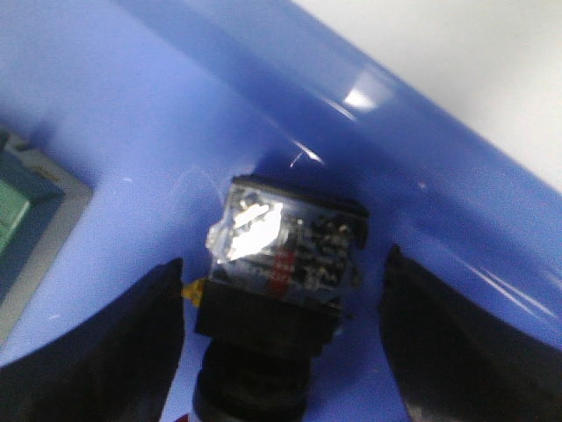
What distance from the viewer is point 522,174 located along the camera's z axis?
0.357ft

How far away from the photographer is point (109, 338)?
0.251ft

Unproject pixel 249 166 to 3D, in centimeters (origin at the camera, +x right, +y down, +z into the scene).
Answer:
(-1.0, -0.7, 12.9)

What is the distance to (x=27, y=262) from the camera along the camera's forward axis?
0.396 feet

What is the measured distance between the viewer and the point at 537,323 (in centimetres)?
12.8

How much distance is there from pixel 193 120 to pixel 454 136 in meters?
0.073

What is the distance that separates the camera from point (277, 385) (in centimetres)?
10.4

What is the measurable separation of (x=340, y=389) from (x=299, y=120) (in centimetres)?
8.4

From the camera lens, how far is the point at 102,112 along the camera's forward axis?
0.429ft

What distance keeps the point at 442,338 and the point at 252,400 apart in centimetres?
4.6

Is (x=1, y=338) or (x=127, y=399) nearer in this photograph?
(x=127, y=399)

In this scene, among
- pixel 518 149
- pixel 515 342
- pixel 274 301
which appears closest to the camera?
pixel 515 342

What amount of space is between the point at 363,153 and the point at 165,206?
0.062 m

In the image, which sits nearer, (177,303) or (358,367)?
(177,303)

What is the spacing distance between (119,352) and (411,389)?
0.064 metres

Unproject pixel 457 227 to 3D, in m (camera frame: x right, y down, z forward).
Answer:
(0.049, 0.010, 0.120)

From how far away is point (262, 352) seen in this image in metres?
0.103

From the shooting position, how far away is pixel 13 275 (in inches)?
4.63

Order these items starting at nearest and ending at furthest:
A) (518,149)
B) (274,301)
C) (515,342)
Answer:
(515,342), (274,301), (518,149)

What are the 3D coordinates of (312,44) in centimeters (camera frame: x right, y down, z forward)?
(0.8, -3.7, 11.0)

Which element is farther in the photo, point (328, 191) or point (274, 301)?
point (328, 191)

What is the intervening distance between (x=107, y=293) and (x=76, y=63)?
0.072m

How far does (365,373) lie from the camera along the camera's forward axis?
133mm
